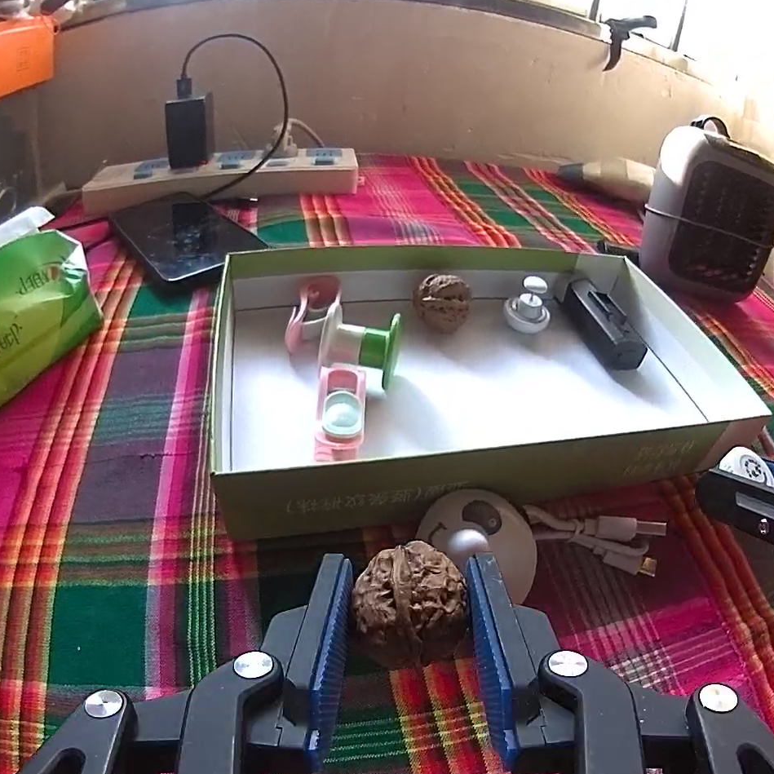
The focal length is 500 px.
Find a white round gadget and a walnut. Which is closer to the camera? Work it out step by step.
White round gadget: at (464, 524), depth ≈ 15.3 cm
Walnut: at (409, 598), depth ≈ 10.5 cm
Compare the depths: 10.5 < 15.3
Closer: walnut
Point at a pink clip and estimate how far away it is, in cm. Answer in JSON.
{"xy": [319, 292], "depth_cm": 24.5}
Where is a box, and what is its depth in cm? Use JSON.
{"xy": [523, 417], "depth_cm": 22.1}
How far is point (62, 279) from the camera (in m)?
0.202
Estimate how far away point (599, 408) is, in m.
0.233
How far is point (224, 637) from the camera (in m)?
0.140
